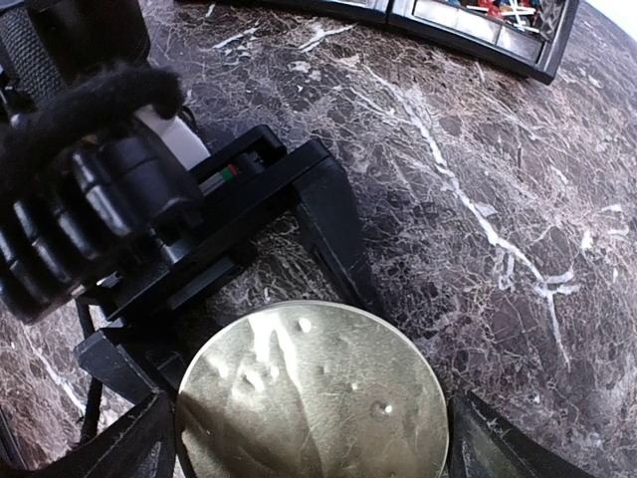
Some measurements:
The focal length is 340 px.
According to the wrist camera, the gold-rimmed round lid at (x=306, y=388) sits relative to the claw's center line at 1cm up.
